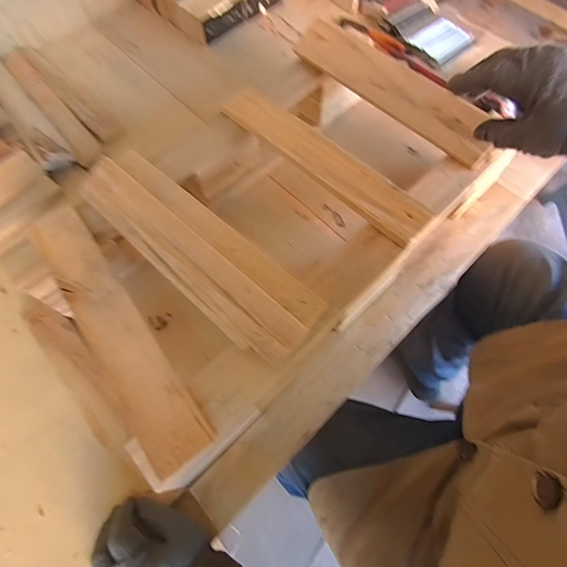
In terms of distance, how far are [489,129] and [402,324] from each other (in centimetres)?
25.9

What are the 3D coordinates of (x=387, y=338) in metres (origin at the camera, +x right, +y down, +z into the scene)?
(0.143, 0.076, 0.496)

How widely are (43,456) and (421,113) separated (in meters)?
0.688

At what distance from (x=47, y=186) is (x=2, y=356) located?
0.967 ft

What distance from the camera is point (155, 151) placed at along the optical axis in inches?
25.93

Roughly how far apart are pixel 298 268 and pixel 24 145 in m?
0.546

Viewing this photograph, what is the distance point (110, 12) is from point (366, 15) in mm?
590

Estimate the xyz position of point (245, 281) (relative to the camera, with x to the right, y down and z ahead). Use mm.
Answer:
(-41, -2, 390)

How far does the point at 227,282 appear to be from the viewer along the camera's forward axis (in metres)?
0.394

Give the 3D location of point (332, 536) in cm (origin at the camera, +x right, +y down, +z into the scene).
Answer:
(6.7, 34.7, 49.3)

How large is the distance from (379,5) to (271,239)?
614 millimetres

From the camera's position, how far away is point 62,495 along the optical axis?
0.444 metres

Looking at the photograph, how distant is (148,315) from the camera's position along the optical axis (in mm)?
537

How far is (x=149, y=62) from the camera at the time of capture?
2.559ft

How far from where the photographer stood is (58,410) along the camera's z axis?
1.619 ft

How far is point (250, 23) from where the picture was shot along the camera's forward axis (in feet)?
2.675

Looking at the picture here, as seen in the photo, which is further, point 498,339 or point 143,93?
point 143,93

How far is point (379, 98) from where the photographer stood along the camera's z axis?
0.530m

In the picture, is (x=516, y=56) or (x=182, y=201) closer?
(x=516, y=56)

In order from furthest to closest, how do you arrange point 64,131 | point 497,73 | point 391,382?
point 391,382 → point 64,131 → point 497,73

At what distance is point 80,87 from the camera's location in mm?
738

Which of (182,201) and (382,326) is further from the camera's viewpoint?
(382,326)

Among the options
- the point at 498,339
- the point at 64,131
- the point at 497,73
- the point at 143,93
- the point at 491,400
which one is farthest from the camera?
the point at 143,93
